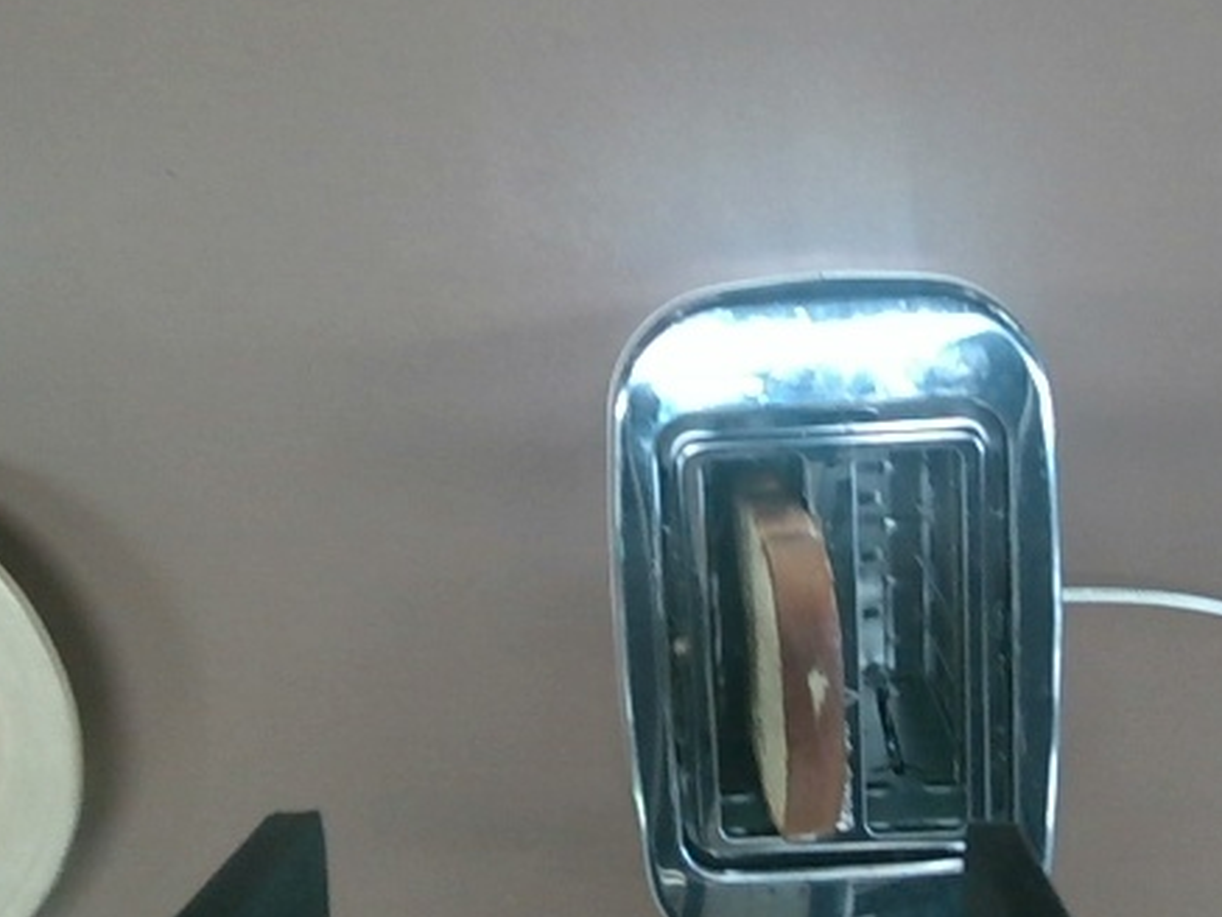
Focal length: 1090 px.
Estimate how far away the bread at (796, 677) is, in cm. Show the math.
Physical size ≈ 11.7 cm
Edge pixels: (779, 482), (811, 836)
Size in the image = √((811 - 779)² + (836 - 482)²) = 355 px
Depth = focal length · physical size / size in the image = 1090 · 11.7 / 355 = 35.9 cm
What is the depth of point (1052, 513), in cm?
36.5
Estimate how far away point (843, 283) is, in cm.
36.2
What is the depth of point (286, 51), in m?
0.530
